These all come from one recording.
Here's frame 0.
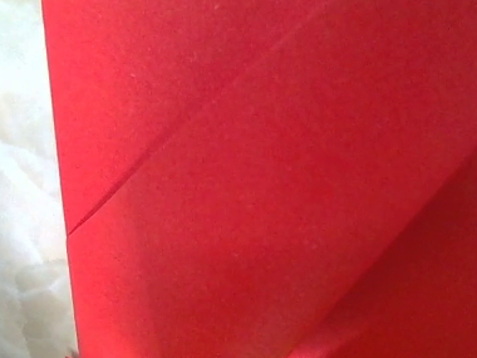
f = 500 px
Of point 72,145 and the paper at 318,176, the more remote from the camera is point 72,145.
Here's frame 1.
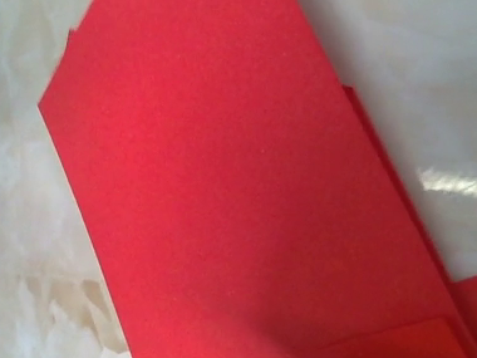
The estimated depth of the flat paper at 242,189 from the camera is 0.104 m.
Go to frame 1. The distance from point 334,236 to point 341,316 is 0.015 m.
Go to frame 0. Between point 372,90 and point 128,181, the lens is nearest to point 372,90.
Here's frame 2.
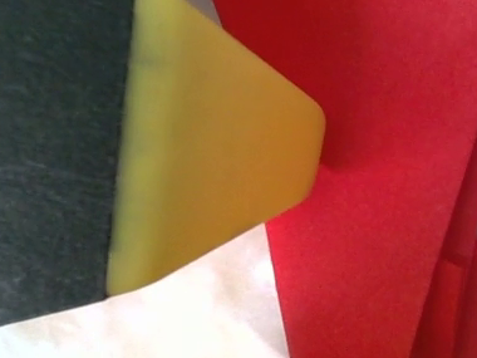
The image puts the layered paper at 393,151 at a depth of 0.081 m.
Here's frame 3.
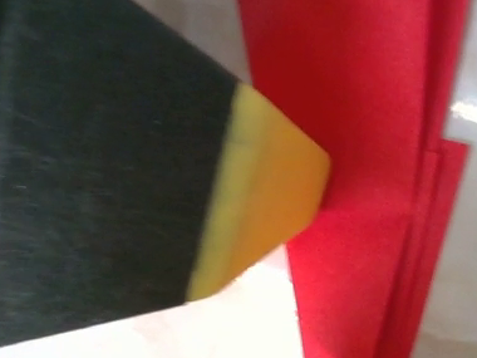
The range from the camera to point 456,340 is 0.092 m.
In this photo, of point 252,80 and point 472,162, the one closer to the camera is point 472,162.
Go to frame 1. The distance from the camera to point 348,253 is 0.089 m.
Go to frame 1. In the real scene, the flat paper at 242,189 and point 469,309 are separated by 0.049 m, point to point.
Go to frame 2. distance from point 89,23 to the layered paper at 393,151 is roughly 0.055 m
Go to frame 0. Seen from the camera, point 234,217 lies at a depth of 0.077 m.
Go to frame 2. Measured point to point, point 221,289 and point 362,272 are 0.035 m apart.
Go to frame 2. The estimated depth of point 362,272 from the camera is 0.087 m.
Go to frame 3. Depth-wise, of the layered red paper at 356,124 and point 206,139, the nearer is point 206,139.
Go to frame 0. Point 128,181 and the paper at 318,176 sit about 0.035 m from each other.
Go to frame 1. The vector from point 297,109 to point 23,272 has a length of 0.126 m.
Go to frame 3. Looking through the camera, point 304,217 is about 0.096 m away.
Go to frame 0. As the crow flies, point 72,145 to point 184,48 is 0.033 m.
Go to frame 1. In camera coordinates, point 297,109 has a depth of 0.095 m.
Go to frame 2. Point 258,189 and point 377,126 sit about 0.027 m from each other.
